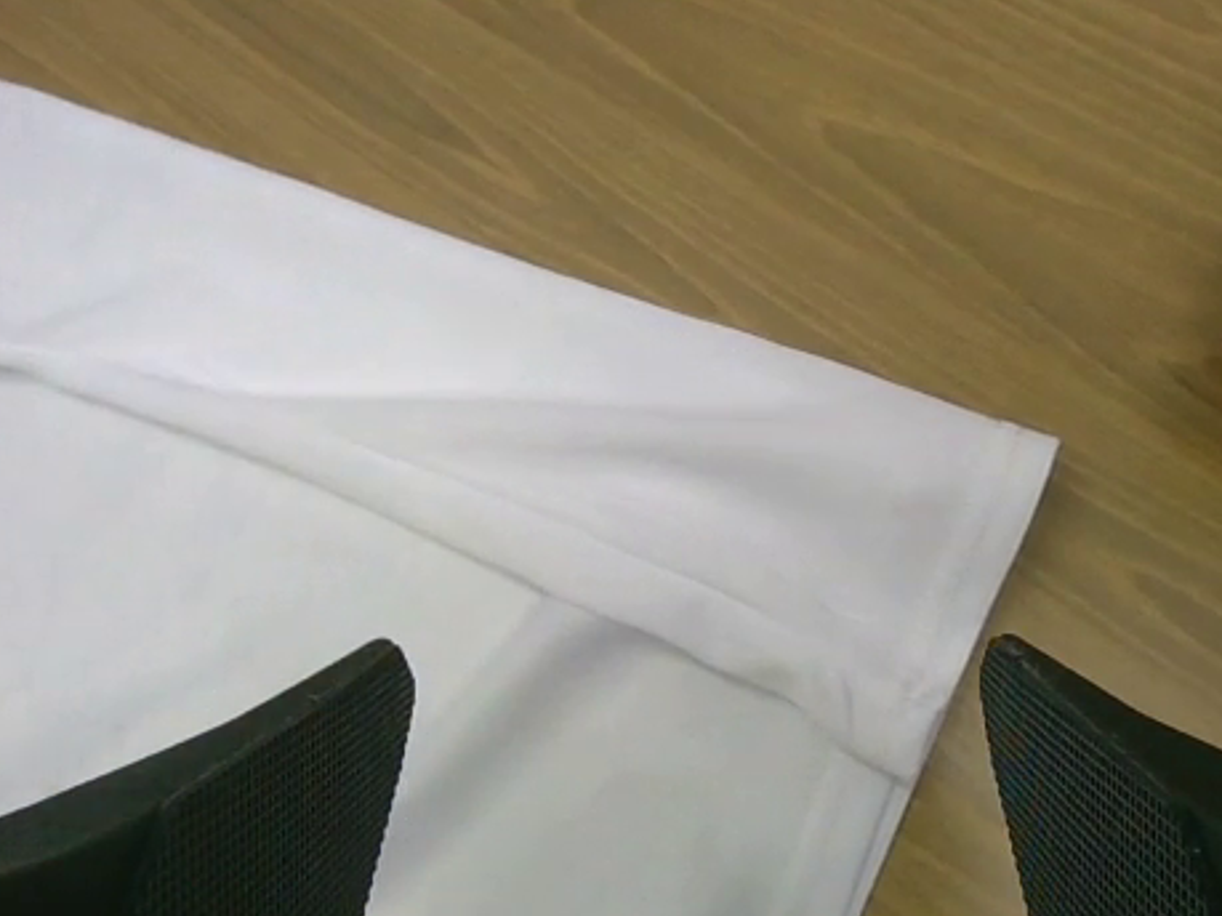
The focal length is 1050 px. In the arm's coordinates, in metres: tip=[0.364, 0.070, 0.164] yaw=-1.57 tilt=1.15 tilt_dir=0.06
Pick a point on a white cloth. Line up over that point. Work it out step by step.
White cloth: at (224, 424)
Spot straight below the gripper: (783, 740)
Error right in the image: about -0.181 m
Error up in the image: about 0.105 m
Image right, in the arm's axes = (cos(yaw), sin(yaw)) = (cos(-1.57), sin(-1.57)) = (0.001, -1.000)
Image up, in the arm's axes = (-sin(yaw), cos(yaw)) = (1.000, 0.001)
Move = error right * image right + error up * image up = -0.181 * (0.001, -1.000) + 0.105 * (1.000, 0.001) = (0.105, 0.181) m
Target = tip + move = (0.364, 0.070) + (0.105, 0.181) = (0.469, 0.251) m
Distance to move = sqrt(0.105^2 + 0.181^2) = 0.209 m
Lined up already (within 0.02 m)? 0.209 >= 0.02, so no
